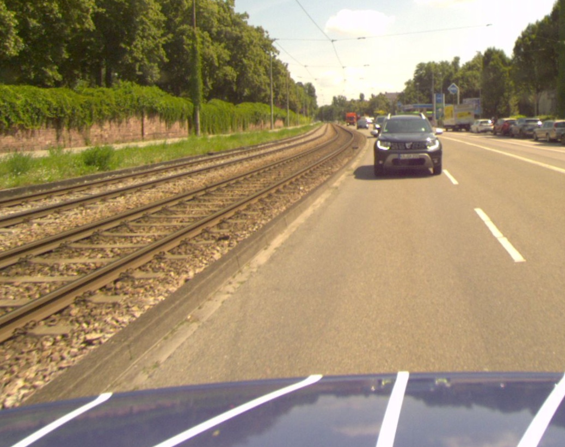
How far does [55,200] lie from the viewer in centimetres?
1199

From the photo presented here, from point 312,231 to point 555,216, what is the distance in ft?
12.5

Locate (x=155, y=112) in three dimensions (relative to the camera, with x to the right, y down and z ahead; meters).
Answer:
(-7.95, -7.53, 35.07)

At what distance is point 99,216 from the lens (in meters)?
9.89

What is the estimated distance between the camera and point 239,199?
11195 millimetres

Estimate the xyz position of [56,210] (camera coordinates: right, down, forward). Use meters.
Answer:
(-4.15, -0.38, 11.09)

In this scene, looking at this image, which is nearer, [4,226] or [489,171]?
[4,226]

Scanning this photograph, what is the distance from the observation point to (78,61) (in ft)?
127

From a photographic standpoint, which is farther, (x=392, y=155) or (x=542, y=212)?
(x=392, y=155)

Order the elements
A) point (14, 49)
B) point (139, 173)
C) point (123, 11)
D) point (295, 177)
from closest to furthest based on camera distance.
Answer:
point (295, 177) → point (139, 173) → point (14, 49) → point (123, 11)

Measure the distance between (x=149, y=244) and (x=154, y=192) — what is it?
5077 millimetres

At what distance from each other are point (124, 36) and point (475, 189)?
33.6m

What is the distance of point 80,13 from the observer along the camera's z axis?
27.7 meters

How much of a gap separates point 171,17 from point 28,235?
4490 centimetres

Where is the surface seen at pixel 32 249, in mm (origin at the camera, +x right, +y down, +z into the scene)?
(-3184, 249, 7879)

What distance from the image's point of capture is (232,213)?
8546 mm

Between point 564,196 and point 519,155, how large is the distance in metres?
10.7

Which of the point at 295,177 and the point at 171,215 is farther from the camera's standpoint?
the point at 295,177

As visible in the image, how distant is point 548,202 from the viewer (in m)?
8.34

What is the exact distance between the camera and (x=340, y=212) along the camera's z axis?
895cm

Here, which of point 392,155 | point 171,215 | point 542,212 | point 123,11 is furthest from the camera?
point 123,11

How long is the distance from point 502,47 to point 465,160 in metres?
47.3

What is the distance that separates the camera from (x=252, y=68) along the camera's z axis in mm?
57310
